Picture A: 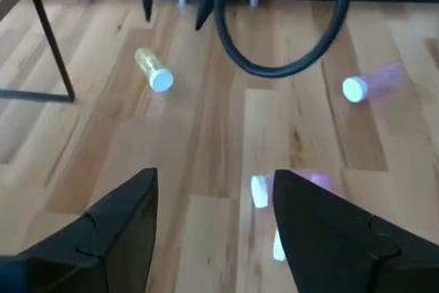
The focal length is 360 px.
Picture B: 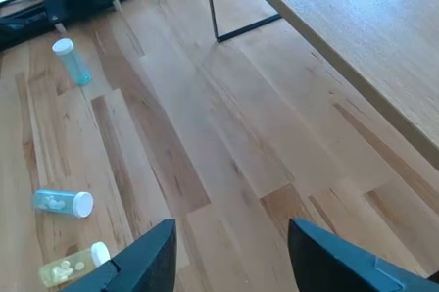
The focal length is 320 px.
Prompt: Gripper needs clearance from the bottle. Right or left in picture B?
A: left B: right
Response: B

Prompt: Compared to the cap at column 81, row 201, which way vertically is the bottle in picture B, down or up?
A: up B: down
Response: B

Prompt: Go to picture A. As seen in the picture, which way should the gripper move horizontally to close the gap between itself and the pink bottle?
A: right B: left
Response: A

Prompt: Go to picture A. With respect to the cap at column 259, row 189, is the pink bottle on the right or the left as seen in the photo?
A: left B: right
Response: B

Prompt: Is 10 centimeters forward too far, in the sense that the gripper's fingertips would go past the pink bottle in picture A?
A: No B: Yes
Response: A

